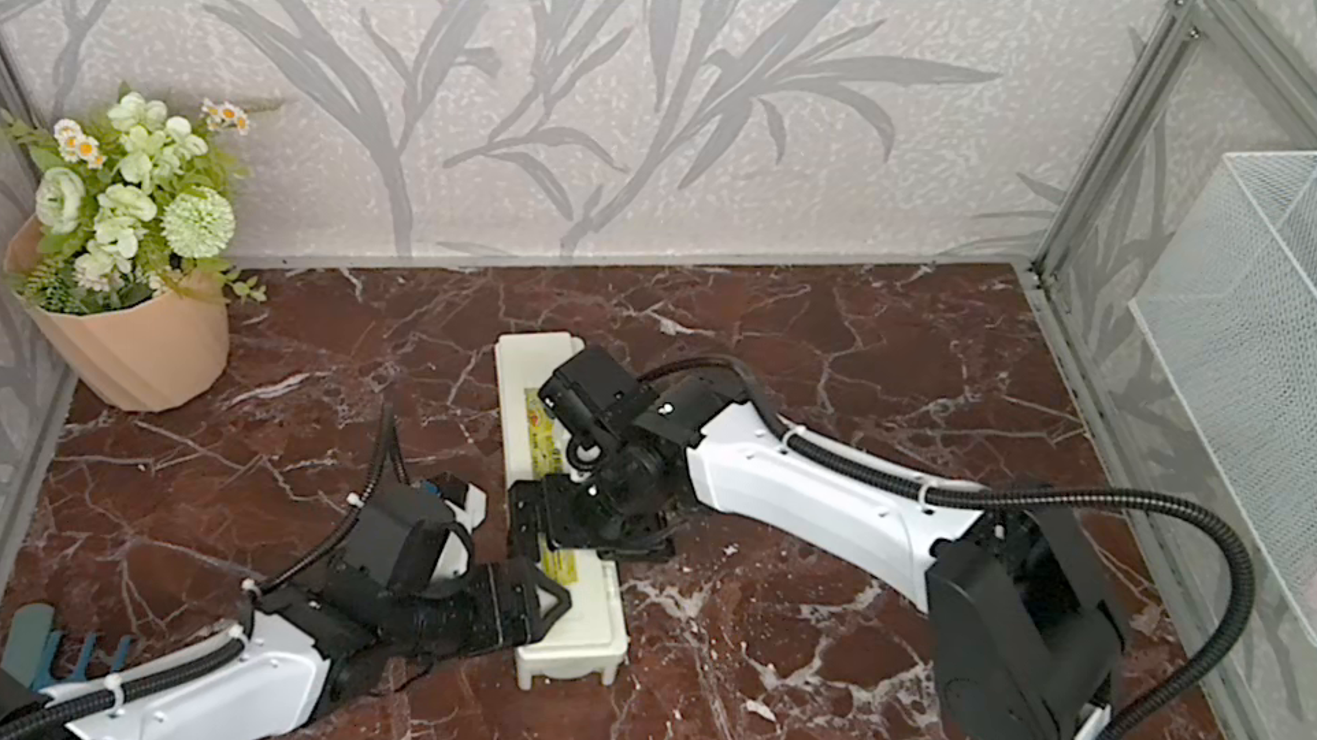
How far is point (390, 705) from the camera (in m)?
0.892
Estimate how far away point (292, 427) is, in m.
1.086
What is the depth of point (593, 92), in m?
1.097
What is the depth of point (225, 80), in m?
1.073
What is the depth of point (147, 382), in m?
1.031
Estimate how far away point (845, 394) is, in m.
1.111
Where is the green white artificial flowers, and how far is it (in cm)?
(132, 209), 88.0 cm
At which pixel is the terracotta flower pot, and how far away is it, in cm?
(169, 349), 97.0 cm
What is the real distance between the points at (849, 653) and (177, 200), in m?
0.731
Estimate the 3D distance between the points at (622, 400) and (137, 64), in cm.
66.7
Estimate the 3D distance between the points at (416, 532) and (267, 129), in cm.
60.6
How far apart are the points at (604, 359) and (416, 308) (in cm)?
48.7
